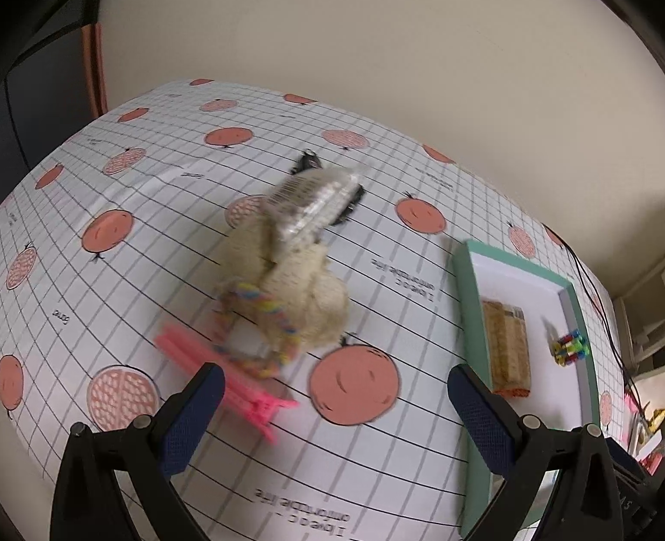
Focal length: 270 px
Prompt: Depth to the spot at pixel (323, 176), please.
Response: 18.1 cm

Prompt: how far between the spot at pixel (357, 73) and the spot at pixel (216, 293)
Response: 47.1 cm

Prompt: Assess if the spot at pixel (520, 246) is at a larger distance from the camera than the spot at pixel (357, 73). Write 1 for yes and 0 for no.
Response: 0

